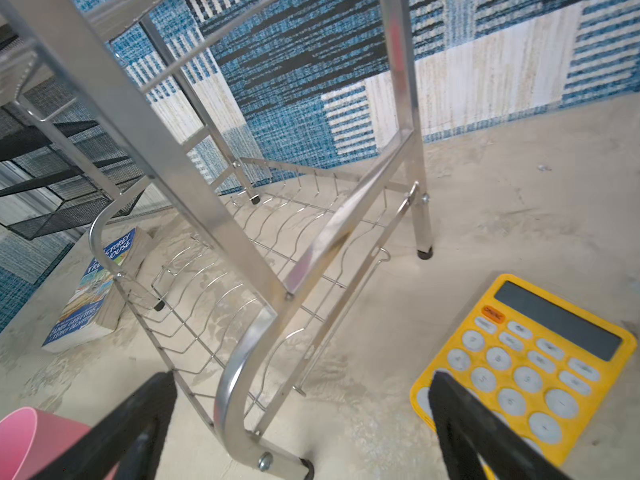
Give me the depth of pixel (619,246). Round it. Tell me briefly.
26 centimeters, roughly.
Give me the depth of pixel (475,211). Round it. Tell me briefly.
33 centimeters, roughly.
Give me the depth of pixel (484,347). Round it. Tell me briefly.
23 centimeters, roughly.
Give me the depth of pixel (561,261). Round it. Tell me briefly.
26 centimeters, roughly.
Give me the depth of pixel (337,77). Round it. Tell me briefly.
41 centimeters, roughly.
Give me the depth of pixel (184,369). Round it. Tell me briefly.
32 centimeters, roughly.
